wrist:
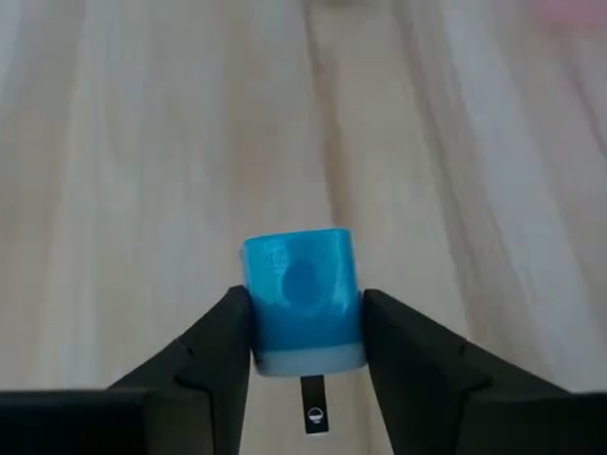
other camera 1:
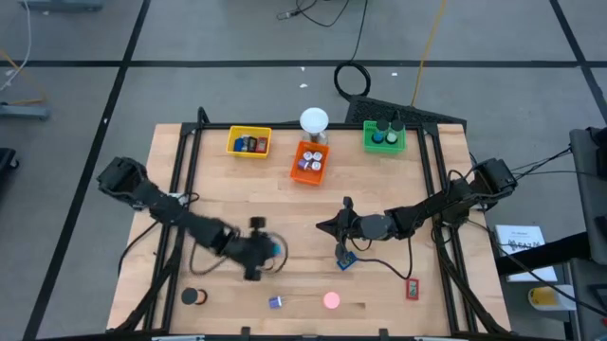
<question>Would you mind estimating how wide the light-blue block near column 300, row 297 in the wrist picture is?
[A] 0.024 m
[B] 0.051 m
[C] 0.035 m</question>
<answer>A</answer>
